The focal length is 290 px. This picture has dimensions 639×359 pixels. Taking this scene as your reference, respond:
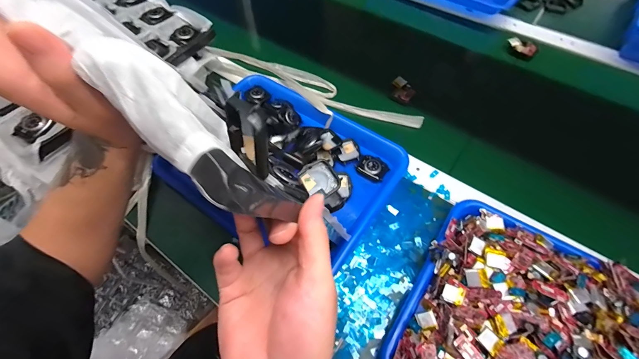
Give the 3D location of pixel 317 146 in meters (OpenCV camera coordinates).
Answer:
(-0.003, -0.050, 0.442)

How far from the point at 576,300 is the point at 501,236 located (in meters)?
0.086

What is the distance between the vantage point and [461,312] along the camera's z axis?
29.3 cm

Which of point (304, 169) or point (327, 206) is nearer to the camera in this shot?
point (304, 169)

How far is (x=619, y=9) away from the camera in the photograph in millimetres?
681

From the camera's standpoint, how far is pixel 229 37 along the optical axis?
35.98 inches

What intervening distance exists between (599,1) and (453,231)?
782 mm

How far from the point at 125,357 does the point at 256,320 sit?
0.815 m

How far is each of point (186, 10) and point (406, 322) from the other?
1.851 feet

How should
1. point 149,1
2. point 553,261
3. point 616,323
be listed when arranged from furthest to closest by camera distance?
point 149,1
point 553,261
point 616,323

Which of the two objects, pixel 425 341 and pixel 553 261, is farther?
pixel 553 261

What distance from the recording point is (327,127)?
1.573ft

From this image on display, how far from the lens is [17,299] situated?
0.839ft

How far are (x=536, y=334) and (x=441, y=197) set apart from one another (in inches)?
7.64

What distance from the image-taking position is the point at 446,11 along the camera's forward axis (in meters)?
0.661

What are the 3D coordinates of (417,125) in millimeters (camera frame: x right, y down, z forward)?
(163, -91, 488)

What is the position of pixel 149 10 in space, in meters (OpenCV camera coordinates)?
(-0.279, -0.279, 0.479)

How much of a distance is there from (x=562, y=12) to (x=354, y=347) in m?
0.773

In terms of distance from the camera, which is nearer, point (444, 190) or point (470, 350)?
point (470, 350)

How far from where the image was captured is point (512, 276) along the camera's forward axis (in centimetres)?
31.3

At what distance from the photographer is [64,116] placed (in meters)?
0.173

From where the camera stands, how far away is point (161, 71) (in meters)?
0.143

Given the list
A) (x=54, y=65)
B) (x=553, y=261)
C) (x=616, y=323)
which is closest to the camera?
(x=54, y=65)
